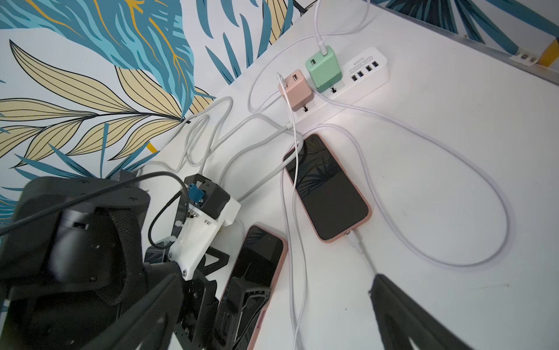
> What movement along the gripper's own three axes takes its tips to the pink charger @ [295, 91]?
Right: 1.1 inches / up: 2.3 inches / forward: 10.0 inches.
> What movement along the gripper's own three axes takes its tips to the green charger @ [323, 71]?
Right: 2.7 inches / up: 3.3 inches / forward: 10.0 inches.
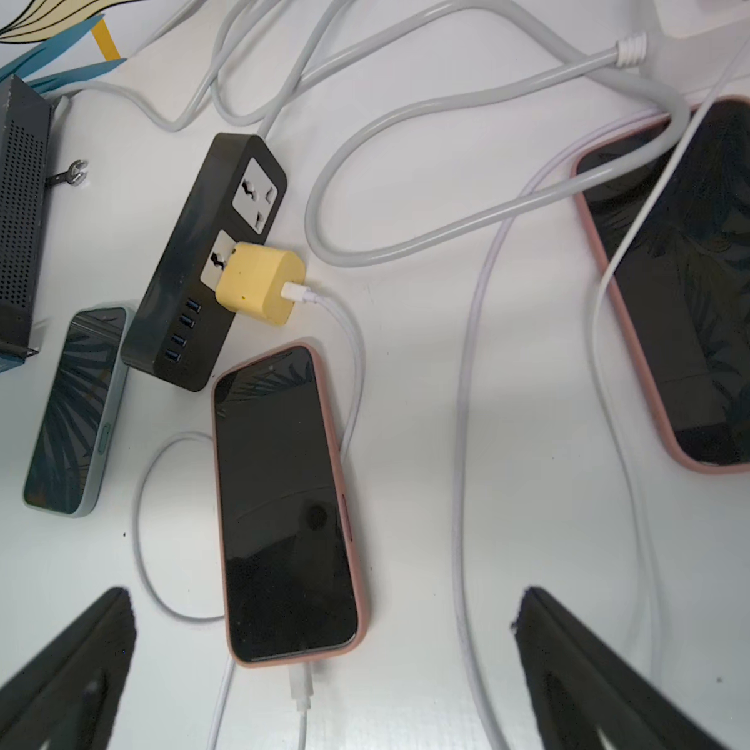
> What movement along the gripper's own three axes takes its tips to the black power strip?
Left: 2.9 inches / up: 1.1 inches / forward: 7.7 inches.
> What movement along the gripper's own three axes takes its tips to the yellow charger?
Left: 1.6 inches / up: 0.7 inches / forward: 7.3 inches.
